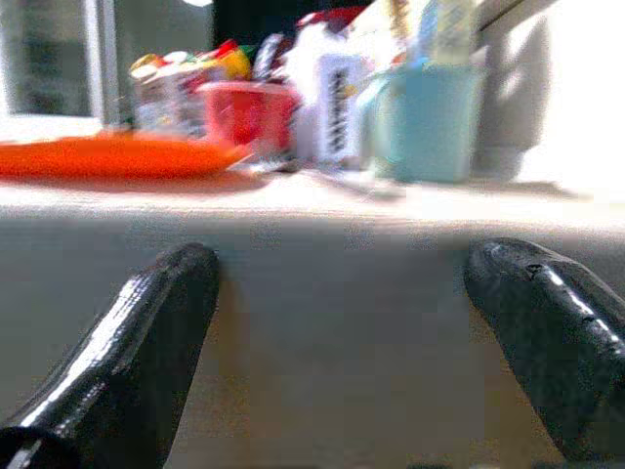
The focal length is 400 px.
Measured from the camera, the point at (292,85) is 41.2 cm away.
Relative to the camera, the point at (453,166) sits at a depth of 26.6 cm.
Between the teal cup @ (425,121) and the point at (110,211), the more distant from the lens is the teal cup @ (425,121).
